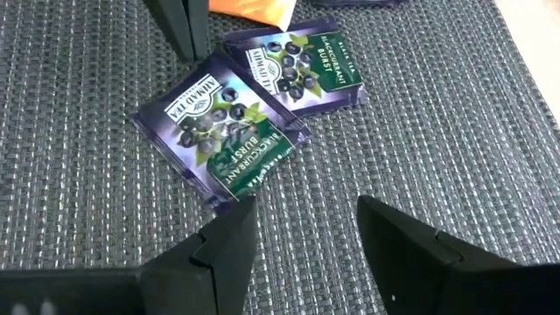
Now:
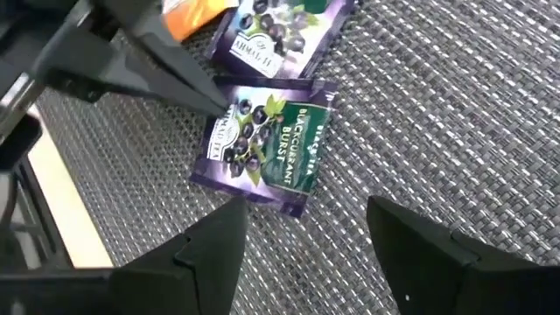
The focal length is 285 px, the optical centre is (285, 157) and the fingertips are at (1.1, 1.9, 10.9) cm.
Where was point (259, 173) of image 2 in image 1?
[207, 158]
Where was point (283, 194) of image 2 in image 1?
[217, 188]
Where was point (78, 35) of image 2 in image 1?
out of view
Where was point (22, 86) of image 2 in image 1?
out of view
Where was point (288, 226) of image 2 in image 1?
[202, 216]
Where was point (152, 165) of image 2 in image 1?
[98, 77]
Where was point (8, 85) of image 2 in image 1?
out of view
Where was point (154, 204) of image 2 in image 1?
[68, 111]
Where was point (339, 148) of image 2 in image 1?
[286, 181]
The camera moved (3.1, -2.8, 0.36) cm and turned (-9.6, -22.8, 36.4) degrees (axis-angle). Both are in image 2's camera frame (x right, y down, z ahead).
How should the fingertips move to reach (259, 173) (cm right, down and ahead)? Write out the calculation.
Match in image 1: (207, 158)
Lens distortion: small
Corrected for the turn = (207, 158) rotated by (9.6, 22.8, -36.4) degrees = (316, 123)
Shift in x = 316 − 259 = 57 px
Pixels from centre = 316 − 285 = 31 px
Depth = (focal length × move right − pixels from centre × move ahead) / shift = (285 × 3.1 − 31 × 0.36) / 57 = (883.5 − 11.16) / 57 = 872.34 / 57 = 15.3 cm
Right of the camera = (x − centre x) × depth / focal length = (259 − 285) × 15.3 / 285 = -1.4 cm
Down from the camera = (y − centre y) × depth / focal length = (173 − 157) × 15.3 / 285 = 0.9 cm
Offset = (right, down, depth) − fingertips = (-1.4, 0.9, 15.3) − (1.1, 1.9, 10.9) = (-2.5, -1.0, 4.4) cm
Would closing now pinch that exact spot? no
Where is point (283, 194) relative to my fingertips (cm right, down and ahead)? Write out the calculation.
Match in image 1: (217, 188)
Lens distortion: small
Corrected for the turn = (217, 188) rotated by (9.6, 22.8, -36.4) degrees = (341, 141)
Shift in x = 341 − 283 = 58 px
Pixels from centre = 341 − 285 = 56 px
Depth = (focal length × move right − pixels from centre × move ahead) / shift = (285 × 3.1 − 56 × 0.36) / 58 = (883.5 − 20.16) / 58 = 863.34 / 58 = 14.9 cm
Right of the camera = (x − centre x) × depth / focal length = (283 − 285) × 14.9 / 285 = -0.1 cm
Down from the camera = (y − centre y) × depth / focal length = (194 − 157) × 14.9 / 285 = 1.9 cm
Offset = (right, down, depth) − fingertips = (-0.1, 1.9, 14.9) − (1.1, 1.9, 10.9) = (-1.2, 0.0, 4.0) cm
Would closing now pinch that exact spot? no
